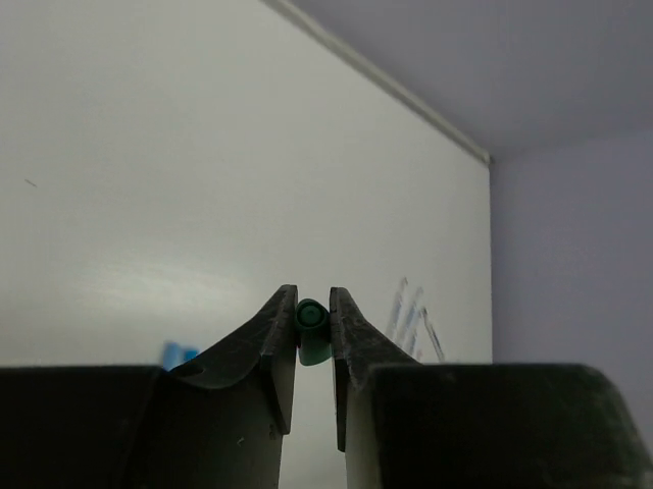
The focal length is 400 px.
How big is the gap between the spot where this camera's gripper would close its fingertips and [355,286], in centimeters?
36.3

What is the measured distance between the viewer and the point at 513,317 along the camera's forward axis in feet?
2.663

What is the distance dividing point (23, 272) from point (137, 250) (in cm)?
7.7

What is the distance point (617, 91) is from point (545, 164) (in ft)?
0.710

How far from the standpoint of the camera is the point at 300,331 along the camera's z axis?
0.425 feet

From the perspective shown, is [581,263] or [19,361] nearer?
[19,361]

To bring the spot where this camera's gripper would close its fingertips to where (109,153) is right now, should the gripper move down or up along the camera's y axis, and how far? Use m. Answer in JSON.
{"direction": "up", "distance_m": 0.093}

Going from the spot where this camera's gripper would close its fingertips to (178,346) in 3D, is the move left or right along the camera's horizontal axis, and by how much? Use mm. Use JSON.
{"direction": "left", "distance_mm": 123}

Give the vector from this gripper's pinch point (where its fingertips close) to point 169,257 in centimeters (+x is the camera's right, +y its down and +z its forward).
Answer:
(-13.1, -1.0, 19.3)

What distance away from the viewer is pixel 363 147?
1.806 feet

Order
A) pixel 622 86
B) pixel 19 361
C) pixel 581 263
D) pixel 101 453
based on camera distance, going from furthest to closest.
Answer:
pixel 581 263
pixel 622 86
pixel 19 361
pixel 101 453

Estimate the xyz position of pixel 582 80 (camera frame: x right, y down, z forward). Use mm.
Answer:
(381, -255, 595)

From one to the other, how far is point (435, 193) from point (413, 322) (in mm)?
230

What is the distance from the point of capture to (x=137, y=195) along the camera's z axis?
1.075 ft

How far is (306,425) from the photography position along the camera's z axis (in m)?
0.431

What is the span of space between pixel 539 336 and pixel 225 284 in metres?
0.657

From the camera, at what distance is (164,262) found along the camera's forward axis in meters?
0.338

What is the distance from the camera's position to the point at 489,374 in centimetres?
3.3

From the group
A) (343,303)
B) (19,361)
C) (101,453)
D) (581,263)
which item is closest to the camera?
(101,453)

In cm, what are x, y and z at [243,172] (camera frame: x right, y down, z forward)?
(-8.7, -7.9, 40.5)

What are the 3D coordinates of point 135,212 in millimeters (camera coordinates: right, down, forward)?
(-159, -31, 325)

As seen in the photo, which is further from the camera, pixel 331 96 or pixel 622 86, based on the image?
pixel 622 86

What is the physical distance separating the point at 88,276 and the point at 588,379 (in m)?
0.332

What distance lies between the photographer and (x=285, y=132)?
45.0 cm

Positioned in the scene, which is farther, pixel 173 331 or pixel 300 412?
pixel 300 412

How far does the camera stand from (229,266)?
1.256 ft

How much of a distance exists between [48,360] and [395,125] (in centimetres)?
52.4
